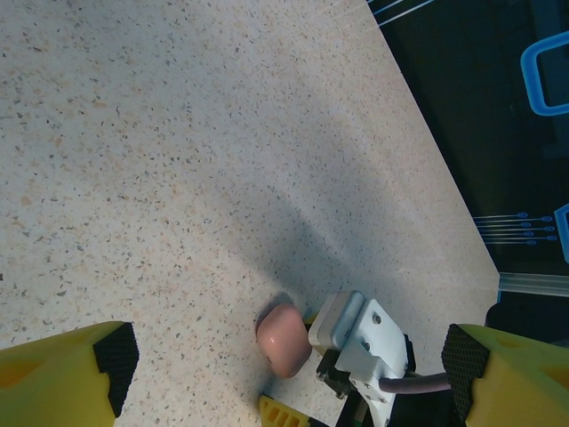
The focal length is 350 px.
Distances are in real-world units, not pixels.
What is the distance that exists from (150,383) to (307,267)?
0.560 ft

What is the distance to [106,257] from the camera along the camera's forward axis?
206mm

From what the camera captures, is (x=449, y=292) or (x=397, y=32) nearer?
(x=397, y=32)

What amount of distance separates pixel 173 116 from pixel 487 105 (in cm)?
51.5

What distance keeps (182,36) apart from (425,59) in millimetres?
408

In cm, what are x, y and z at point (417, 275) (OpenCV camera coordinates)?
(20.2, 9.5, 52.5)

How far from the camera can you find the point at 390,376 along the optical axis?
187 millimetres

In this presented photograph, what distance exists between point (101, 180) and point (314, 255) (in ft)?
0.683

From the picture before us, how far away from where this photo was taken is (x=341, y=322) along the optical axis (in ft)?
0.692

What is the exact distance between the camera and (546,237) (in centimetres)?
75.1

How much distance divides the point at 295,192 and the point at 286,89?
0.099 metres

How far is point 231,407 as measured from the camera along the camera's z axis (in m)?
0.266

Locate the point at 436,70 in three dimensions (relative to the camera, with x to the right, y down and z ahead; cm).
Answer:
(23.6, -22.0, 53.0)

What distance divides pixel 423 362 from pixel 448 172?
0.345 meters

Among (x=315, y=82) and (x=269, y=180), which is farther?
(x=315, y=82)

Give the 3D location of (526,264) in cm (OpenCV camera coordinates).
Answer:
(60.9, 13.0, 86.1)

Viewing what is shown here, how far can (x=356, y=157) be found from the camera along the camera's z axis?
16.39 inches

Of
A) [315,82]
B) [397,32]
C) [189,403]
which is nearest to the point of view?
[189,403]

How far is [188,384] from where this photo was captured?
0.240 m

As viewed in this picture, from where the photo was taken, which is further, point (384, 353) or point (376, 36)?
point (376, 36)

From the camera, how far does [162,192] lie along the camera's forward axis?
23.4cm

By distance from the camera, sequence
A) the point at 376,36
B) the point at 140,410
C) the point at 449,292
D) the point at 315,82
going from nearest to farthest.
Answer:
1. the point at 140,410
2. the point at 315,82
3. the point at 376,36
4. the point at 449,292

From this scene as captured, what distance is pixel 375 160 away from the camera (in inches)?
17.67
